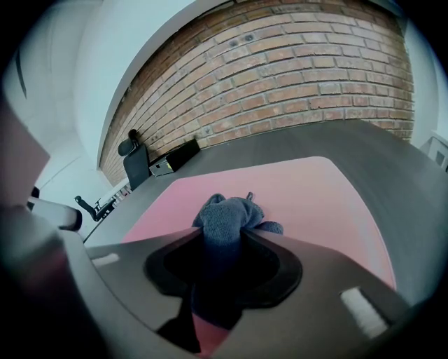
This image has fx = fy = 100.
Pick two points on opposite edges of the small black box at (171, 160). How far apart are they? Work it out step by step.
Real size ≈ 30.1 cm
Endpoints: (152, 173), (197, 145)
Size in the image = √((197 − 152)² + (173 − 145)²) = 53 px
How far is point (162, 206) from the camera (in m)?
0.247
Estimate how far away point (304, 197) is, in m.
0.126
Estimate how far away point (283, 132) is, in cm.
38.2
